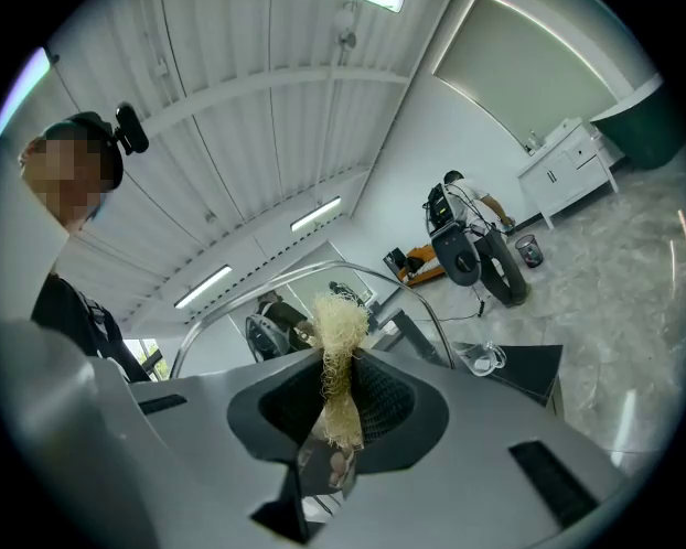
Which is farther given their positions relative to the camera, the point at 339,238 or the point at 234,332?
the point at 339,238

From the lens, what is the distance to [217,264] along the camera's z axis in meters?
2.676

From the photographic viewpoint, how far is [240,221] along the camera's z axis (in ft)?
7.497

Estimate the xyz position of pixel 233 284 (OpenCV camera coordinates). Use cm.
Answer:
(-277.2, 28.1, 377.4)

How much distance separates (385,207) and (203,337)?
5.762 meters

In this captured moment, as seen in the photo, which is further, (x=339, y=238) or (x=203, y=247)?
(x=339, y=238)

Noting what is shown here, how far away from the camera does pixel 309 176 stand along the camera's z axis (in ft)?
8.361

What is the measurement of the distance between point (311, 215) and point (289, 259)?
184.6 centimetres

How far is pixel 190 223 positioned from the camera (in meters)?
1.593

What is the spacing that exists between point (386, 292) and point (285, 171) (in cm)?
394.1

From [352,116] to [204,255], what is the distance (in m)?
3.101

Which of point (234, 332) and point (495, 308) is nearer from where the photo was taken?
point (495, 308)

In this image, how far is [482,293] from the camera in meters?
1.606

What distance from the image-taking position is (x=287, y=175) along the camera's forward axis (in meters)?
2.197

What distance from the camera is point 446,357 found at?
0.420m

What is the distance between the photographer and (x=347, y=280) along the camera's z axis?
4746mm

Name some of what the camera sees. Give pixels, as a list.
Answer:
- scrubber [340,370]

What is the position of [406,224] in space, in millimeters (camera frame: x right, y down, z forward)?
(1484, -1168, 3655)
